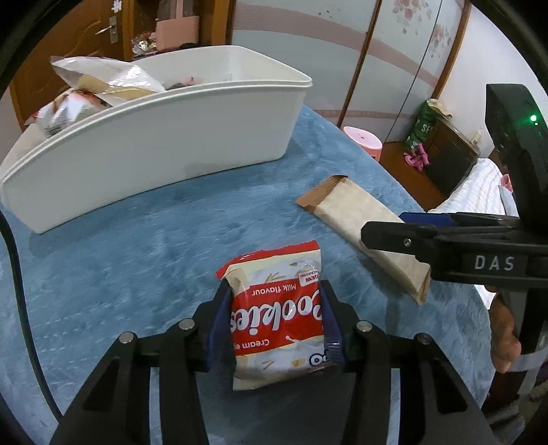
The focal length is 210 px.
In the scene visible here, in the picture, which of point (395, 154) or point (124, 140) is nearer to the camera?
point (124, 140)

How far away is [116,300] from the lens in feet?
0.35

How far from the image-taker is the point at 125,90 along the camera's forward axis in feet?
0.43

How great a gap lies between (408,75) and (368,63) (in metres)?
0.56

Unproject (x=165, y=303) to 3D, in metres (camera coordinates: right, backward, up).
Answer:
(-0.067, -0.114, -0.044)

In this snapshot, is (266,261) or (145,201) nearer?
(266,261)

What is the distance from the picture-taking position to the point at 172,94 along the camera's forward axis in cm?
9.9

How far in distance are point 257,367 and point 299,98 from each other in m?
0.18

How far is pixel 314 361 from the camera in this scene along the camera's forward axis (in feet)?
0.30

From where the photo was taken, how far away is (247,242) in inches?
5.74

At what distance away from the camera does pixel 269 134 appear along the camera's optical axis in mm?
164

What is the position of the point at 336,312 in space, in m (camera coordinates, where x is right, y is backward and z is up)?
(0.029, -0.086, -0.036)

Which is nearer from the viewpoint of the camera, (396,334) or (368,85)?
(396,334)

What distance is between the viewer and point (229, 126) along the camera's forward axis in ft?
0.46

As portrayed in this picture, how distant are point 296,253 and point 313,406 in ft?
0.31

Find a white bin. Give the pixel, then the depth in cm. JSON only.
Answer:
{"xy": [164, 151], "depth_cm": 13.3}

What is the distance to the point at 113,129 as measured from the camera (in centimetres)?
9.5

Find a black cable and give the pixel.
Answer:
(17, 274)

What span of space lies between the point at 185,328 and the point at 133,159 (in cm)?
12.5
